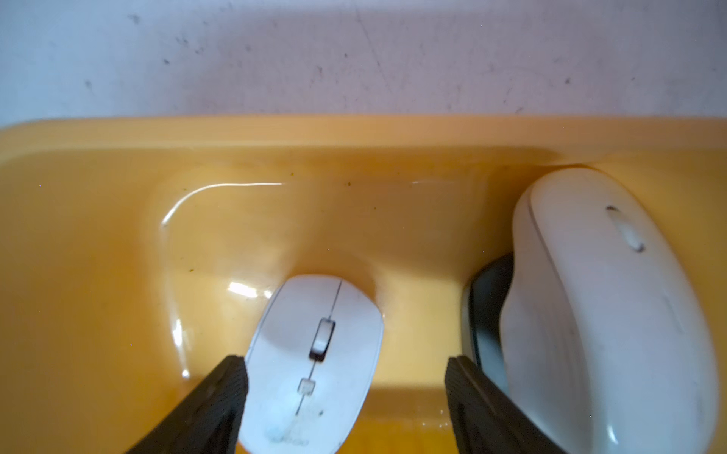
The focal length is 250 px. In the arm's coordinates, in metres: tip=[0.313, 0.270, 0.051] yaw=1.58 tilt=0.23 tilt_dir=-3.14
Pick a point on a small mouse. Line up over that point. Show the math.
Small mouse: pixel (315, 354)
Going straight down, the gripper lands at: (357, 342)
Offset right in the image ≈ -0.018 m
Offset up in the image ≈ -0.004 m
Image right, in the arm's axes = (cos(yaw), sin(yaw)) = (cos(1.58), sin(1.58)) = (-0.009, 1.000)
Image up, in the arm's axes = (-sin(yaw), cos(yaw)) = (-1.000, -0.009)
Move = offset right × image right + offset up × image up = -0.018 × (-0.009, 1.000) + (-0.004) × (-1.000, -0.009) = (0.004, -0.018) m
Goal = tip + move = (0.313, 0.270) + (0.004, -0.018) = (0.317, 0.252) m
Distance to move = √(0.004² + (-0.018)²) = 0.018 m
Lined up to begin with (within 0.02 m)? 0.018 < 0.02, so yes
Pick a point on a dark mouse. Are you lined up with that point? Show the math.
Dark mouse: pixel (485, 314)
Going straight down, the gripper lands at: (357, 342)
Offset right in the image ≈ 0.057 m
Offset up in the image ≈ 0.009 m
Image right, in the arm's axes = (cos(yaw), sin(yaw)) = (cos(1.58), sin(1.58)) = (-0.009, 1.000)
Image up, in the arm's axes = (-sin(yaw), cos(yaw)) = (-1.000, -0.009)
Move = offset right × image right + offset up × image up = 0.057 × (-0.009, 1.000) + 0.009 × (-1.000, -0.009) = (-0.010, 0.057) m
Goal = tip + move = (0.313, 0.270) + (-0.010, 0.057) = (0.303, 0.327) m
Distance to move = √((-0.010)² + 0.057²) = 0.058 m
Lined up (within 0.02 m)? 0.058 ≥ 0.02, so no
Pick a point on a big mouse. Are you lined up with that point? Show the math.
Big mouse: pixel (590, 314)
Going straight down, the gripper lands at: (357, 342)
Offset right in the image ≈ 0.071 m
Offset up in the image ≈ 0.029 m
Image right, in the arm's axes = (cos(yaw), sin(yaw)) = (cos(1.58), sin(1.58)) = (-0.009, 1.000)
Image up, in the arm's axes = (-sin(yaw), cos(yaw)) = (-1.000, -0.009)
Move = offset right × image right + offset up × image up = 0.071 × (-0.009, 1.000) + 0.029 × (-1.000, -0.009) = (-0.030, 0.071) m
Goal = tip + move = (0.313, 0.270) + (-0.030, 0.071) = (0.283, 0.341) m
Distance to move = √((-0.030)² + 0.071²) = 0.077 m
Lined up (within 0.02 m)? 0.077 ≥ 0.02, so no
